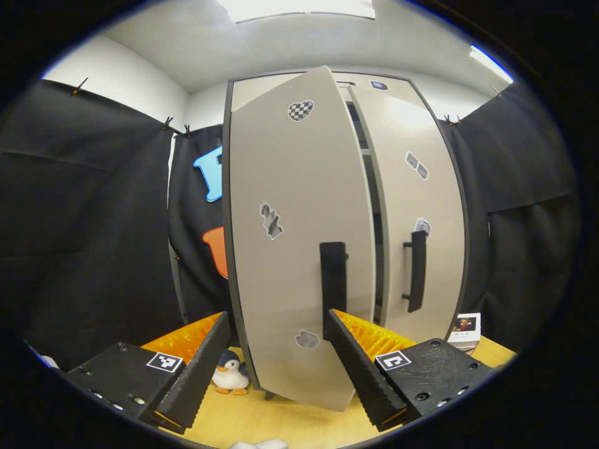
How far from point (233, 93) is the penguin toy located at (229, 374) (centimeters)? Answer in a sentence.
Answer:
The distance from the penguin toy located at (229, 374) to point (233, 93) is 92.6 cm.
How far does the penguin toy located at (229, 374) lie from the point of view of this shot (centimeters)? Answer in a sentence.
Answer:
Relative to the camera, the penguin toy located at (229, 374) sits at a depth of 42.9 cm.
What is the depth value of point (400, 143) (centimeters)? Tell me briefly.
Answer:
The photo places point (400, 143) at a depth of 28.2 cm.
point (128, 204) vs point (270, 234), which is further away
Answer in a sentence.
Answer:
Ranking point (128, 204) and point (270, 234) by depth, the farther comes out as point (128, 204).
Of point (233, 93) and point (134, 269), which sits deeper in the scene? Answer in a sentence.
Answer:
Comparing how far point (233, 93) and point (134, 269) are from the camera, the farther is point (134, 269).
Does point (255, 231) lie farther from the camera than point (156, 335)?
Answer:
No
